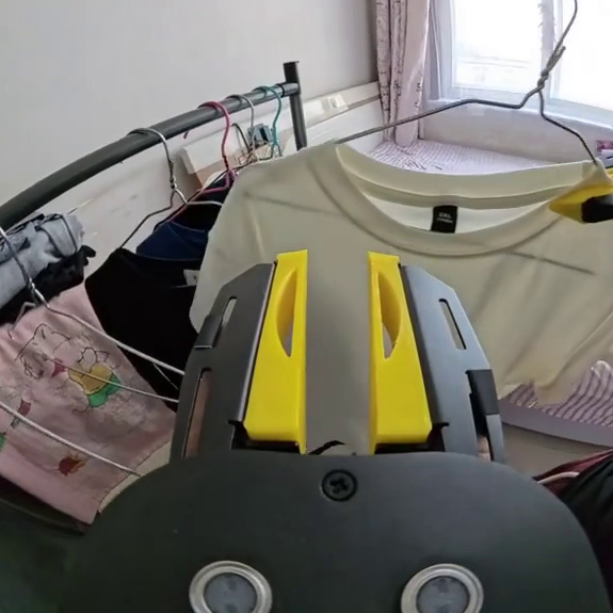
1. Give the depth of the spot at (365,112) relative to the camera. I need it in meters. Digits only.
2.252
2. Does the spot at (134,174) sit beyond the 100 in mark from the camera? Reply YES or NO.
NO.
